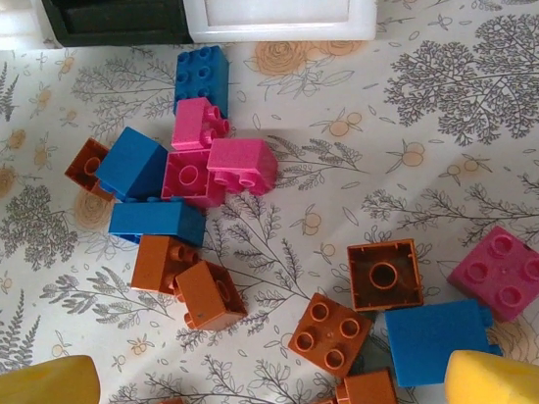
The blue brick at column 436, row 339, left or right of the fingertips, and how much? -> It comes to 0.070 meters right.
Would a 0.02 meters advance of the TCP along its approach vector fall short of the blue brick at column 436, row 339? Return a boolean. -> True
